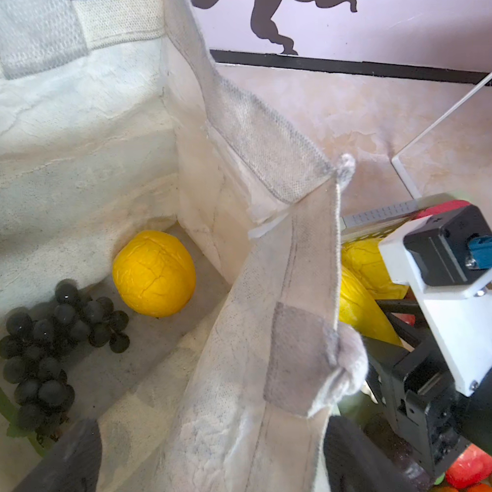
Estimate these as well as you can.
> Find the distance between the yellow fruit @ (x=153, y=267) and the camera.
Maybe 27.6 cm.
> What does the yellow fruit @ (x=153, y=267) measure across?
That'd be about 7.2 cm.
